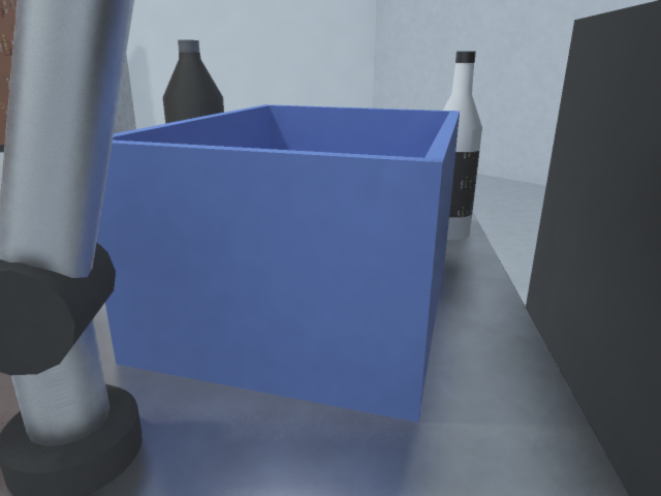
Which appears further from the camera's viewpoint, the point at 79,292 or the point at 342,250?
the point at 342,250

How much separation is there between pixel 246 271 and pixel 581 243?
2.091ft

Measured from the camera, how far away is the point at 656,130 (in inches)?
23.74

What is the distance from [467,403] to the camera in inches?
17.04

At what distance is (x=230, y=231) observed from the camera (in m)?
0.396

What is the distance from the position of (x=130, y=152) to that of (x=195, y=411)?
226 millimetres

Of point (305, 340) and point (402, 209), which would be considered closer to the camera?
point (402, 209)

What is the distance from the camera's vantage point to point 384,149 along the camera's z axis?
0.725 meters

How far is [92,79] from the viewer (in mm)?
262

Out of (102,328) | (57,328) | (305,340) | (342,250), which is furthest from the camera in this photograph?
(102,328)

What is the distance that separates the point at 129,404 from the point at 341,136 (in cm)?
49.4

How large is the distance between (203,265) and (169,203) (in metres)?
0.059

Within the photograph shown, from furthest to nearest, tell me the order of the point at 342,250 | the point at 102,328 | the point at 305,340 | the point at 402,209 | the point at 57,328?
the point at 102,328 → the point at 305,340 → the point at 342,250 → the point at 402,209 → the point at 57,328

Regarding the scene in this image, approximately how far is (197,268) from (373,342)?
6.38 inches

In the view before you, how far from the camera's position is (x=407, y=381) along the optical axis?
1.309 ft

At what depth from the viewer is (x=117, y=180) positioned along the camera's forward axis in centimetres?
40.8

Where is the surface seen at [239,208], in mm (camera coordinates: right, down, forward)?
(-73, -32, 386)

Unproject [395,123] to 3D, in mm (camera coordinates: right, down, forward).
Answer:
(94, -182, 708)

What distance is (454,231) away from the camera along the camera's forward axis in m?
0.829

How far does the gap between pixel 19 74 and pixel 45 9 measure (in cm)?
3.8

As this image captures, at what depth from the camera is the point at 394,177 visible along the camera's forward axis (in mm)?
344

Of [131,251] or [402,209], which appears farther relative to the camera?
[131,251]

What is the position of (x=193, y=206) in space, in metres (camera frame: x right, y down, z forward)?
(-0.112, -0.034, 0.397)
